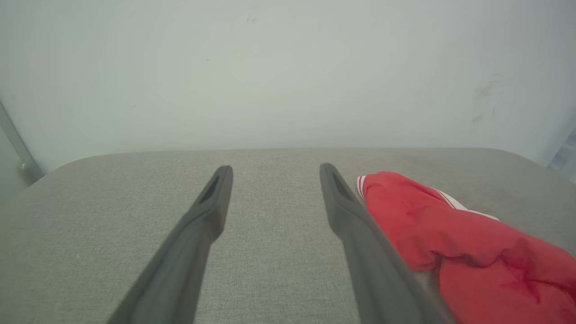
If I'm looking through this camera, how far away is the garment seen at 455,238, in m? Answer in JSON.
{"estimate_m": 0.198}
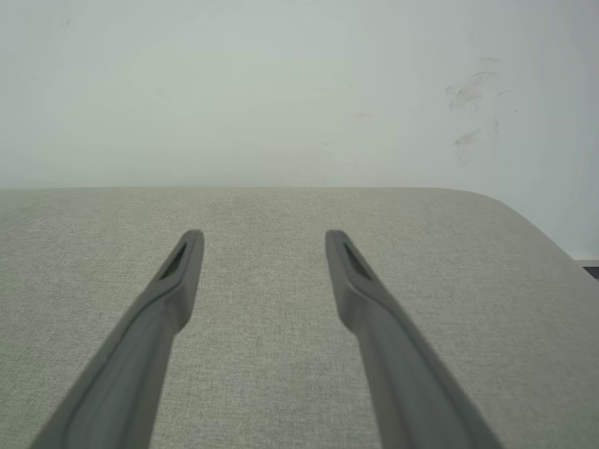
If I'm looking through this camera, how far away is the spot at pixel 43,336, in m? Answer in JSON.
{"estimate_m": 0.225}
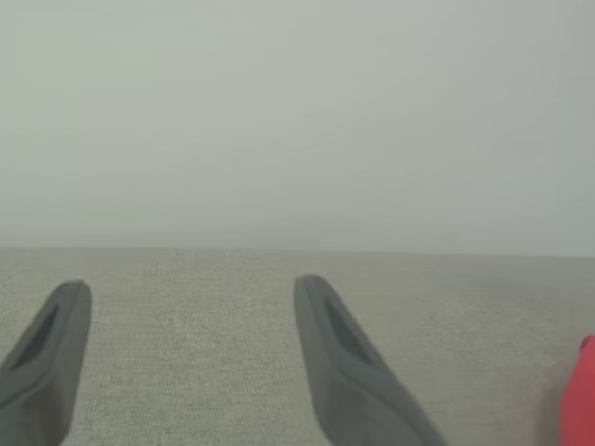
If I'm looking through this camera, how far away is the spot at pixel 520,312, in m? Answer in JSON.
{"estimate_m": 0.435}
